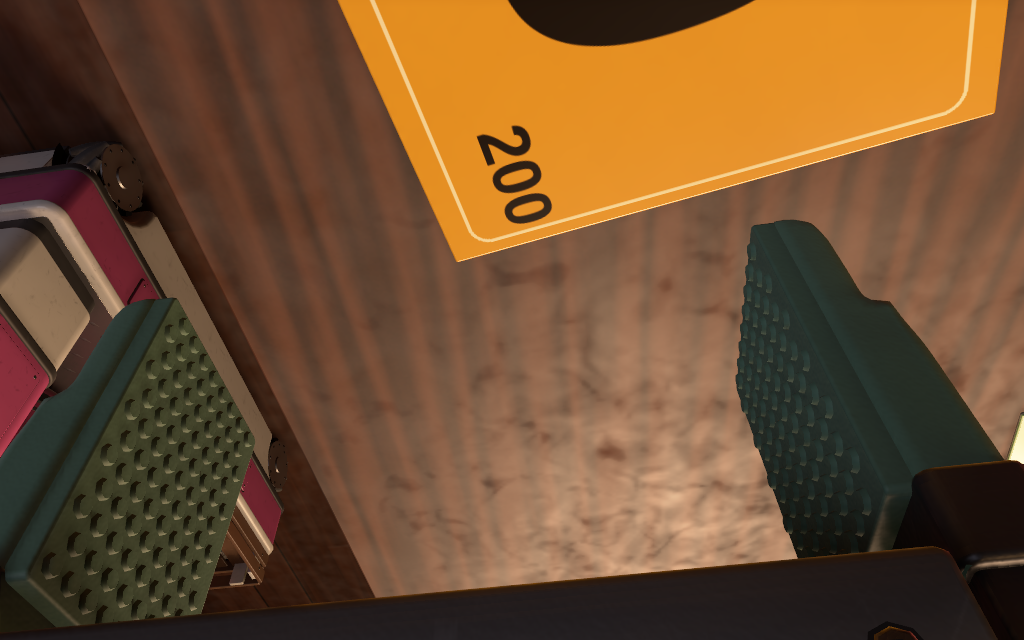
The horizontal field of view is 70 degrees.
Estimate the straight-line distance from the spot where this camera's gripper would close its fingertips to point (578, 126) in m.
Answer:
0.233

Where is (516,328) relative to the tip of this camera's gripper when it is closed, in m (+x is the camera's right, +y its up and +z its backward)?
(0.009, -0.001, -0.293)

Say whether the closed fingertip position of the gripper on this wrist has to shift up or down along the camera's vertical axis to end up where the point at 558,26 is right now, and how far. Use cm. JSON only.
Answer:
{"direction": "up", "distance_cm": 13.0}

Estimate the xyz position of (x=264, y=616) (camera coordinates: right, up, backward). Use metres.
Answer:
(-0.023, -0.027, -0.067)

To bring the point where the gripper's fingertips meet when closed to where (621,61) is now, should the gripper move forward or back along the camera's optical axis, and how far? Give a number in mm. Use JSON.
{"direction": "forward", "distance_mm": 190}

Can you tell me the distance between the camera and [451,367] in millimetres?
443

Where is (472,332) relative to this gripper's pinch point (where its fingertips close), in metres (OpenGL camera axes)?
(-0.016, -0.003, -0.294)

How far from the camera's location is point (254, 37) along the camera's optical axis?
0.314m

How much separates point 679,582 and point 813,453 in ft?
0.135

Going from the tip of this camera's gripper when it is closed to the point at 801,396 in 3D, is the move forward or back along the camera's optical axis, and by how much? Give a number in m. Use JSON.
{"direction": "back", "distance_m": 0.031}

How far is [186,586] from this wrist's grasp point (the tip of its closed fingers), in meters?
0.060

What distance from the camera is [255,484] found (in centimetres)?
145.6

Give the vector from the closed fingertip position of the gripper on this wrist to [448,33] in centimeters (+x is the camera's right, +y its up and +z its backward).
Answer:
(-2.1, 12.7, -18.0)

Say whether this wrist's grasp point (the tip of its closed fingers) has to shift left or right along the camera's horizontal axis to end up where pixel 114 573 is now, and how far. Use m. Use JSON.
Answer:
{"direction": "left", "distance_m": 0.046}

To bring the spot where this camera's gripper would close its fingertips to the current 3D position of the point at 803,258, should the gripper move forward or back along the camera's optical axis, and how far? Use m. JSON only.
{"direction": "back", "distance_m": 0.025}

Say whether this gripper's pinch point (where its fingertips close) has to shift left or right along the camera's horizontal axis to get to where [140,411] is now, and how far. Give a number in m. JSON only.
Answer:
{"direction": "left", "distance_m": 0.049}

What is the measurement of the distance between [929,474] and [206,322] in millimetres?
1397

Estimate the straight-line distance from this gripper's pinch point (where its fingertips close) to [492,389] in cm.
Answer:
32.8

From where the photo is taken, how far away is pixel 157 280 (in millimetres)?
1187

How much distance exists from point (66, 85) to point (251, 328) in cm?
94.0
